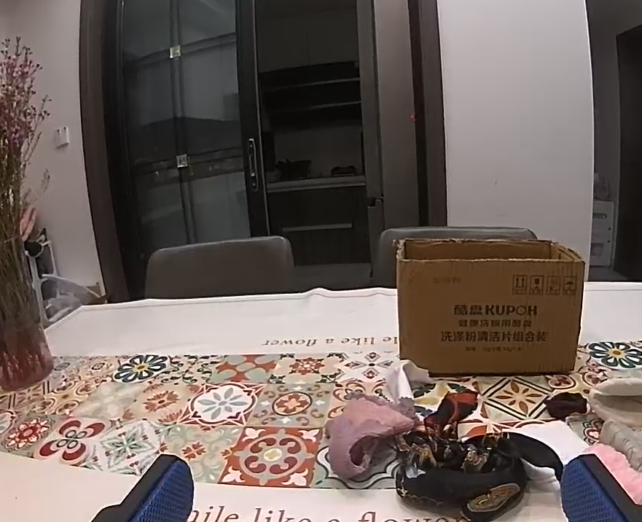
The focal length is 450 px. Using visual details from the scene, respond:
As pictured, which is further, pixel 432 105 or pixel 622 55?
pixel 622 55

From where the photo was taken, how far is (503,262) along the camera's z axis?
0.493 metres

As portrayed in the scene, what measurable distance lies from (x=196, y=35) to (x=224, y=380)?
170.8 cm

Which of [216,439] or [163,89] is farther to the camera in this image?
[163,89]

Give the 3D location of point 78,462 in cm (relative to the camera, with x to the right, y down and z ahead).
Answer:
(-29.4, 21.9, 43.2)

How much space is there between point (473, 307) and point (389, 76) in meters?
1.508

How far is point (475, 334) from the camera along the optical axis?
52.2 centimetres

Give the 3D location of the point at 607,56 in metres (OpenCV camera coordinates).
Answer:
(2.417, -1.944, 3.092)

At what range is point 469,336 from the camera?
0.524 metres

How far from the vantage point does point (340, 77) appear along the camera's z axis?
11.861ft

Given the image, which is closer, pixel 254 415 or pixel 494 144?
pixel 254 415

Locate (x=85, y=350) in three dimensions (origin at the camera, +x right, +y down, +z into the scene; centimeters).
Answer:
(-45.8, 15.3, 76.7)

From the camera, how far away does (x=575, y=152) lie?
4.915 ft

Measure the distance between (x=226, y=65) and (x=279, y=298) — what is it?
1.291m

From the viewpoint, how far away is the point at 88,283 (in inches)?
79.42

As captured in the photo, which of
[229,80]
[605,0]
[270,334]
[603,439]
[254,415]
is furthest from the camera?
[605,0]

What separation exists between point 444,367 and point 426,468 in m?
0.212

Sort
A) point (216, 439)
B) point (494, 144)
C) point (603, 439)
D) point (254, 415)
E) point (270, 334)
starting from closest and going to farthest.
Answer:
1. point (603, 439)
2. point (216, 439)
3. point (254, 415)
4. point (270, 334)
5. point (494, 144)

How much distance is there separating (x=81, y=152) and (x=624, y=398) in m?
2.187

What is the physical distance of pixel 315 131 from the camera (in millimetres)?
3923

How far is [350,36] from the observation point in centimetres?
349.3

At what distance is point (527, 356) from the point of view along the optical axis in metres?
0.513

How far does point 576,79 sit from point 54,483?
6.205 feet
